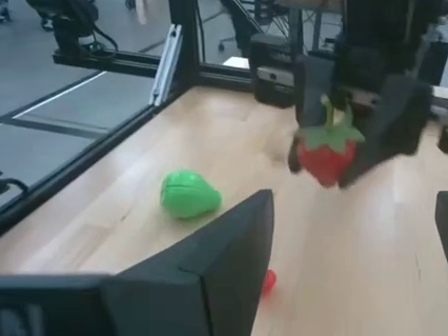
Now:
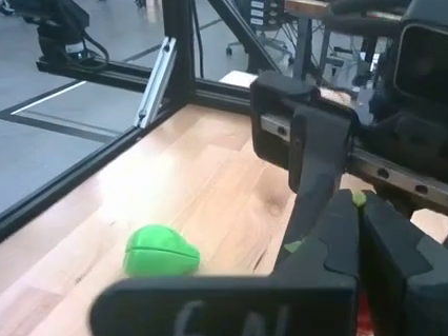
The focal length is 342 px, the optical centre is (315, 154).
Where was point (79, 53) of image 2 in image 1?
[90, 44]
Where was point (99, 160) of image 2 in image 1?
[123, 132]
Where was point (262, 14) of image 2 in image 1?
[253, 7]
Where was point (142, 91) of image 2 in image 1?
[152, 75]
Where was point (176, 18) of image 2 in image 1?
[181, 5]
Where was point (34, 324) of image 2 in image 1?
[93, 249]
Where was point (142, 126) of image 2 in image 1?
[156, 105]
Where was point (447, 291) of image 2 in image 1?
on the gripper
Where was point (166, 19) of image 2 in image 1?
[172, 7]
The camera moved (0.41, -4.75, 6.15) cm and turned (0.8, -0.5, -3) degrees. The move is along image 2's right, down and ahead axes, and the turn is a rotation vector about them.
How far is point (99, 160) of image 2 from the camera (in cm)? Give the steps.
Match in image 1: (123, 132)
Lens distortion: small
Corrected for the turn = (123, 132) rotated by (-0.8, 0.5, 3) degrees = (128, 127)
Disparity in y = 127 − 160 = -33 px
Pixels from centre = 127 − 154 = -27 px
Depth = (focal length × move down − pixels from centre × move ahead) / disparity = (342 × (-4.75) − (-27) × 6.15) / (-33) = (-1624.5 − (-166.05)) / (-33) = -1458.45 / (-33) = 44.2 cm
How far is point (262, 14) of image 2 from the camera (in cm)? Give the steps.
Match in image 1: (253, 7)
Lens distortion: small
Corrected for the turn = (253, 7) rotated by (-0.8, 0.5, 3) degrees = (264, 10)
Disparity in y = 10 − 14 = -4 px, too small to triangulate
Depth by eye ≈ 199.5 cm
